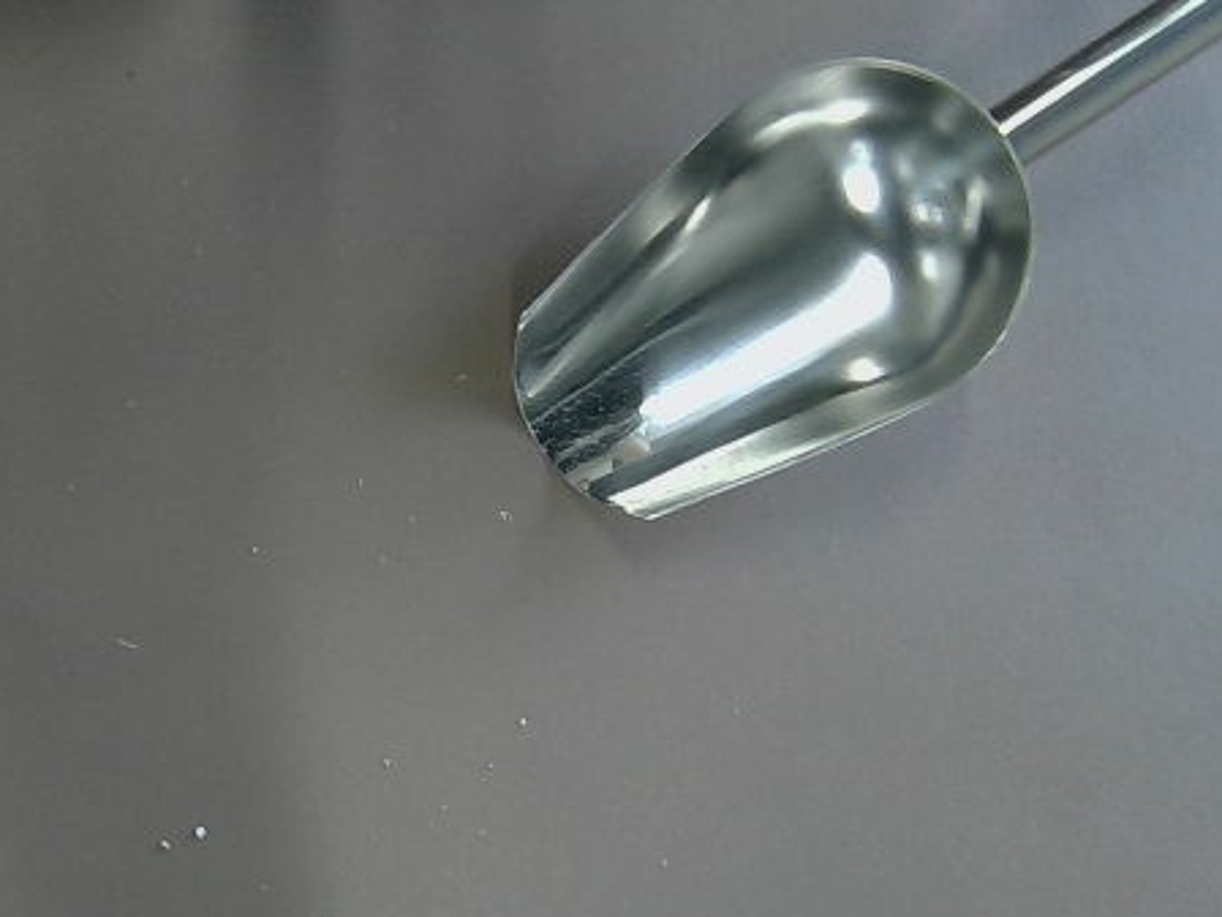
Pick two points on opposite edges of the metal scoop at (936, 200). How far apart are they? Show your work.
True span ~ 8.3 cm
Edges: (826, 65), (1019, 301)
Span in the image = sqrt((1019 - 826)**2 + (301 - 65)**2) = 305 px
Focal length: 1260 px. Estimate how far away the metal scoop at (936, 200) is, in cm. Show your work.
Distance = focal length * true span / span in the image = 1260 * 8.3 / 305 = 34.3 cm
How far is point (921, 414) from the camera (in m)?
0.382
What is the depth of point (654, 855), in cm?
38.4
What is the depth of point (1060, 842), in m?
0.388
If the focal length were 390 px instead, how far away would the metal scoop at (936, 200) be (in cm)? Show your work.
Distance = focal length * true span / span in the image = 390 * 8.3 / 305 = 10.6 cm
